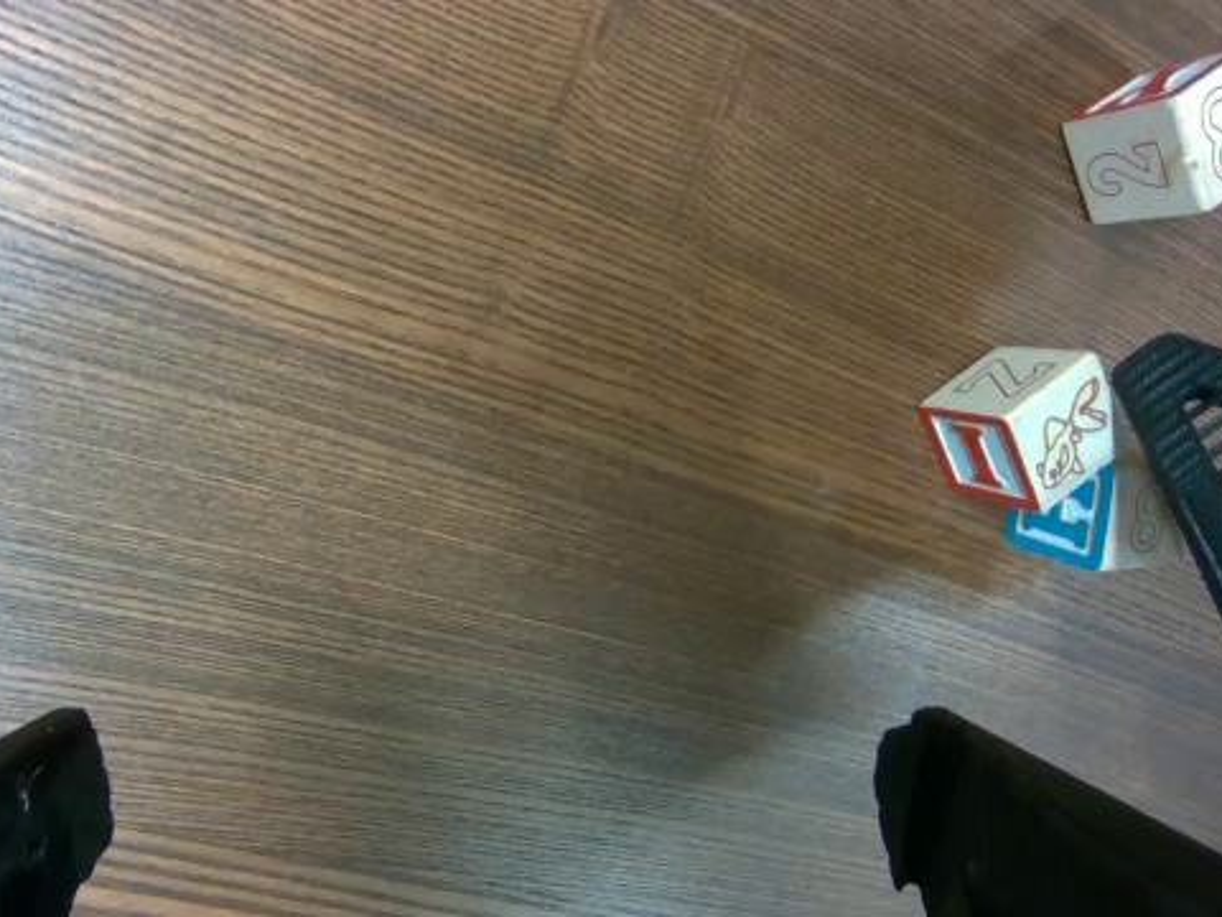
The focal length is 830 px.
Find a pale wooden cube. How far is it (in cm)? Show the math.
Pixel: (1174, 141)
Edge pixels: (1158, 73), (1197, 212)
Apparent span = sqrt((1197 - 1158)**2 + (212 - 73)**2) = 144 px
True span ~ 3.7 cm
Depth = focal length * true span / apparent span = 830 * 3.7 / 144 = 21.3 cm
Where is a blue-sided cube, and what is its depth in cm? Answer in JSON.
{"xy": [1060, 533], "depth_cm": 21.9}
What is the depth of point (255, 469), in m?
0.179
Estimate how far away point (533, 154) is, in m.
0.184
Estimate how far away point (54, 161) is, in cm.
15.9
